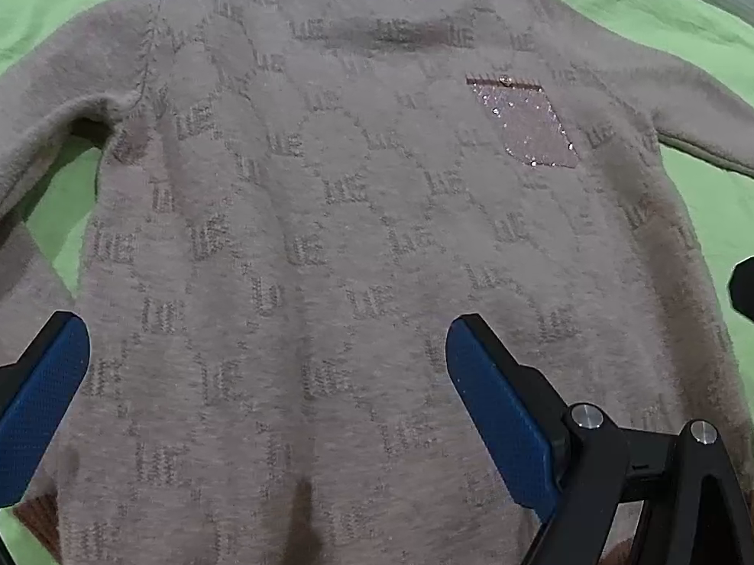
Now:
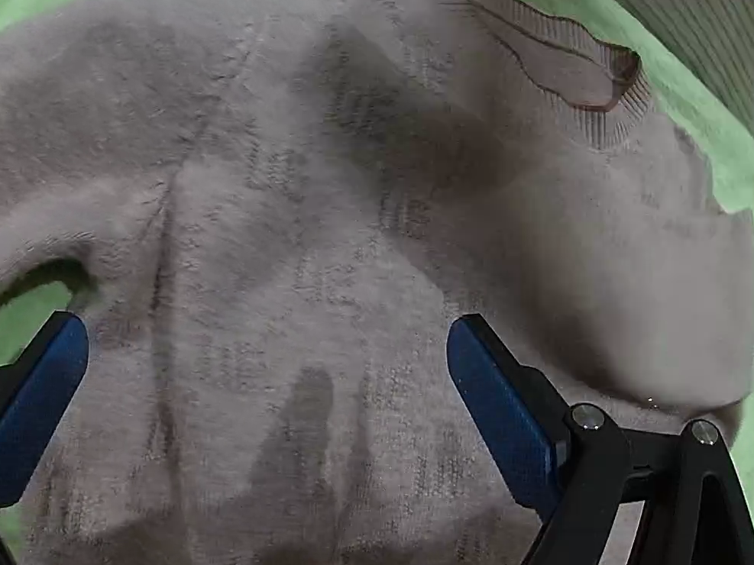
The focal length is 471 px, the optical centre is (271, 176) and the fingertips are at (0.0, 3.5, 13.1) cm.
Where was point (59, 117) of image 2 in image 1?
[77, 66]
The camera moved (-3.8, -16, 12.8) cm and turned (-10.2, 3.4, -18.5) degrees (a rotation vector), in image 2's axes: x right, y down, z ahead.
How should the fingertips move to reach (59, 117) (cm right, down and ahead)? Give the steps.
In image 1: (77, 66)
Lens distortion: too large to triangulate
Depth by eye ≈ 16.8 cm
Right of the camera ≈ -8.2 cm
Down from the camera ≈ -2.3 cm
Offset = (right, down, depth) - fingertips = (-8.2, -2.3, 16.8) - (0.0, 3.5, 13.1) = (-8.2, -5.8, 3.7) cm
Would the fingertips close on that exact spot? no
